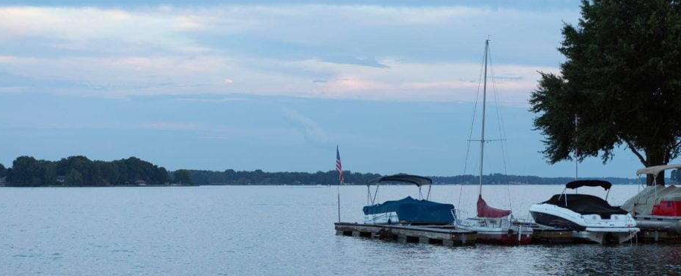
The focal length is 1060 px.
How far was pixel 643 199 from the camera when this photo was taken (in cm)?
5187

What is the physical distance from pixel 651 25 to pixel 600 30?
10.8 feet

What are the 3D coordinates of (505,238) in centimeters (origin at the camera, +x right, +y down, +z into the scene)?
(727, 444, 4626)

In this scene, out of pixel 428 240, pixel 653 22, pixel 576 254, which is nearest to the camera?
pixel 576 254

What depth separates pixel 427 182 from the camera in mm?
58116

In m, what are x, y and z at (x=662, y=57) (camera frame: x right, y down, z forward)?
(18.07, -4.53, 58.41)

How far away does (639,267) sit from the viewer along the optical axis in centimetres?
3489

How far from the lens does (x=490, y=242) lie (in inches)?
1847

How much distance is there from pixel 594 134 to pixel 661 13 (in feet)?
25.9

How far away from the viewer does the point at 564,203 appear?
158ft

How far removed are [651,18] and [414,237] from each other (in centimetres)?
1972

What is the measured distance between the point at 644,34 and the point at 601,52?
2.92 m

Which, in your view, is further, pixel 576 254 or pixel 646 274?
pixel 576 254

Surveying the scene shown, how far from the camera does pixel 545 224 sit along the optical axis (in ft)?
159

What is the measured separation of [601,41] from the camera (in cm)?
6082

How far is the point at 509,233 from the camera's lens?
46.4 metres

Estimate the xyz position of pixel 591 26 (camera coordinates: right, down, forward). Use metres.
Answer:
(15.09, -6.73, 62.94)

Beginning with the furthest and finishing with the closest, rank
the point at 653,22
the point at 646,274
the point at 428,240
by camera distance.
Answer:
the point at 653,22 → the point at 428,240 → the point at 646,274

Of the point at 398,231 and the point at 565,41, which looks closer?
the point at 398,231

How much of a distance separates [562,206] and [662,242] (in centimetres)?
472

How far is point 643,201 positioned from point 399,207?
12.3m

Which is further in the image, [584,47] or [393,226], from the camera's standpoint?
[584,47]

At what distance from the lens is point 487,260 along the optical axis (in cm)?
3942
